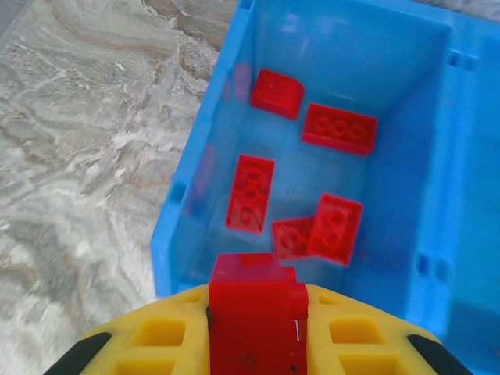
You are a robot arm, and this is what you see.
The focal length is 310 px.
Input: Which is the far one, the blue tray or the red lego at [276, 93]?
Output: the red lego
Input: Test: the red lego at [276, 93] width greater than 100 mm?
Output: no
